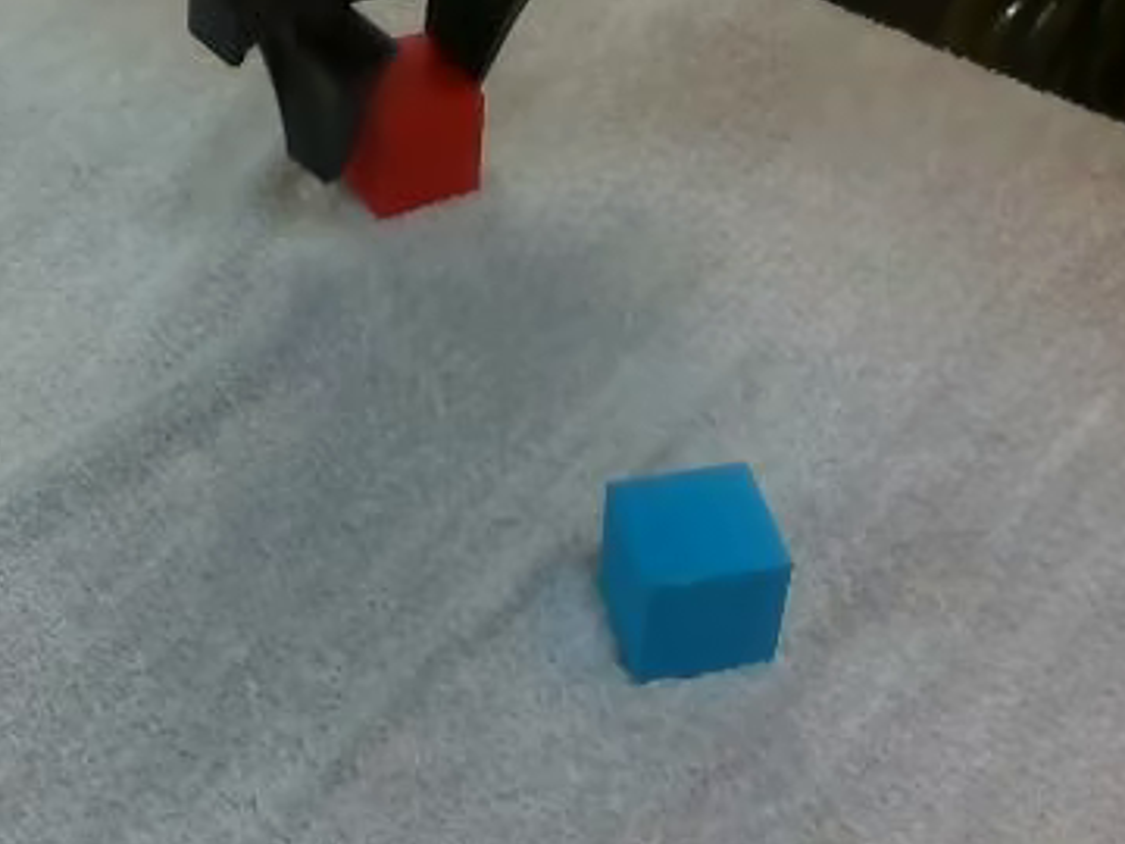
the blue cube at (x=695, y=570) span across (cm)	5.2
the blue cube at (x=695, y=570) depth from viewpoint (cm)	48.8
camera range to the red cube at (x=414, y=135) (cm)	62.0
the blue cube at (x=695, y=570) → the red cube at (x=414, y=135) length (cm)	20.6
